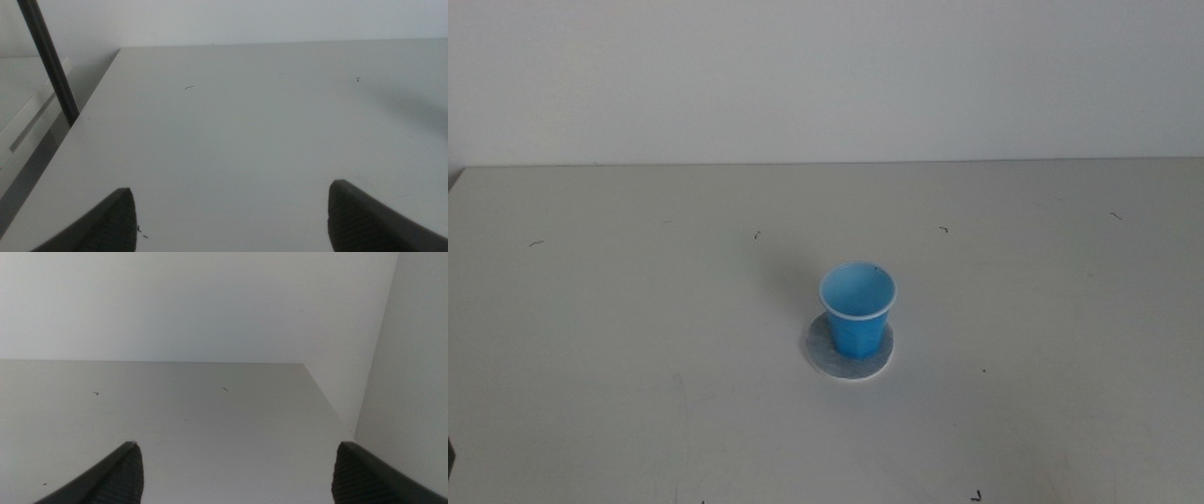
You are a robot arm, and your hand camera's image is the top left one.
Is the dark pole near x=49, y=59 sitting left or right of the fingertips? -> For the dark pole near x=49, y=59, it's left.
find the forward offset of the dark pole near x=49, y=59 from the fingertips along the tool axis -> 298mm from the fingertips.
